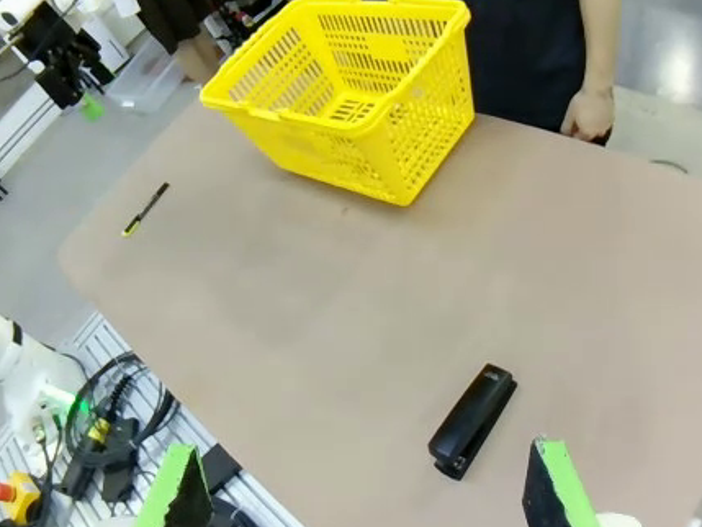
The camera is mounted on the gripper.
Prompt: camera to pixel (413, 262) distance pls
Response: 74.9 centimetres.

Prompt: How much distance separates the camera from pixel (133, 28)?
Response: 433.3 centimetres.

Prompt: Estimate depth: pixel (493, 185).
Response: 76.5 centimetres.

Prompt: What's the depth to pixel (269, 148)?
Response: 90.7 centimetres.

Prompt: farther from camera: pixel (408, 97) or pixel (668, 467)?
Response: Pixel (408, 97).

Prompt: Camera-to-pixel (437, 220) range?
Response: 77.2 centimetres.

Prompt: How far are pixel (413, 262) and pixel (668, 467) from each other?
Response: 39.7 centimetres.

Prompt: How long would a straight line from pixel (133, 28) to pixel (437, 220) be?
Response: 443.0 centimetres.

